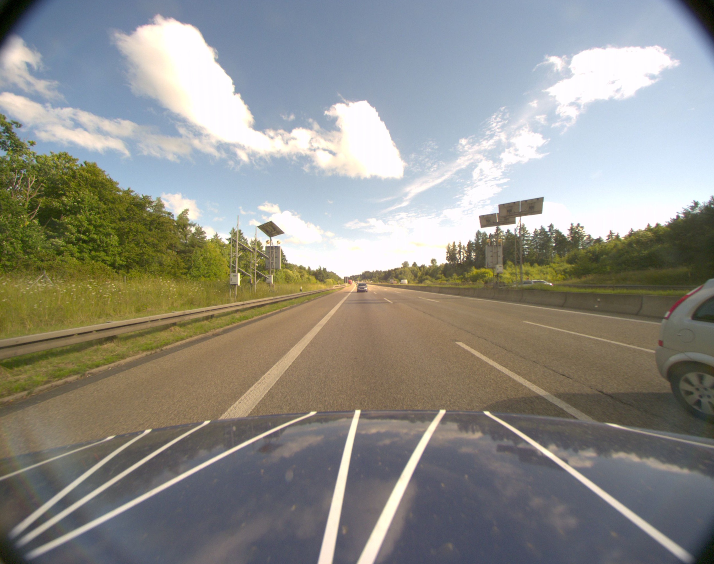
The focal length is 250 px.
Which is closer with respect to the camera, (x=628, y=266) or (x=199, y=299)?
(x=199, y=299)

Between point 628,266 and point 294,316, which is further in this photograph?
point 628,266

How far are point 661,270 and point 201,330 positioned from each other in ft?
150

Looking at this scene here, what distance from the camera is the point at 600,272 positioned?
141 feet

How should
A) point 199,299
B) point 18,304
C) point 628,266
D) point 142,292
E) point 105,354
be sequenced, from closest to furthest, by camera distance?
point 105,354 → point 18,304 → point 142,292 → point 199,299 → point 628,266

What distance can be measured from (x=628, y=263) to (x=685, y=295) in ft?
182

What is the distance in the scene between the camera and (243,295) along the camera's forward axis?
17218mm

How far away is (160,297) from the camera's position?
39.2 ft

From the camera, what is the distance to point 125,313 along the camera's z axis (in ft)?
32.1

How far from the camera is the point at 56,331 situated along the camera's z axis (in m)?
7.37

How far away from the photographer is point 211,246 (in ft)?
230

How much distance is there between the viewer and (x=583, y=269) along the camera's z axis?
50245 mm

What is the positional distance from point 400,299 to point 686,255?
28.4 m

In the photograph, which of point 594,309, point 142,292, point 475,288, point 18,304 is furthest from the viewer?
point 475,288

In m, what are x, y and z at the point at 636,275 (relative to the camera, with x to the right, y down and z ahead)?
(34.34, -1.12, 31.00)

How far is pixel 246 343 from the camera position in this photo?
726 cm

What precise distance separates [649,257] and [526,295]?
3851cm

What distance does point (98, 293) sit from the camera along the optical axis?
1086 centimetres

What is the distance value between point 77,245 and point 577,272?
84401 millimetres

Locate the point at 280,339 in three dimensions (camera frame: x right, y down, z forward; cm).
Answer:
(-236, 167, 762)

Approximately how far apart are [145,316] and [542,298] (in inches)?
798

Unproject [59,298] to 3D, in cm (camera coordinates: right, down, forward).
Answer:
(-1048, 47, 878)

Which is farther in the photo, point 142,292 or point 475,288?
point 475,288
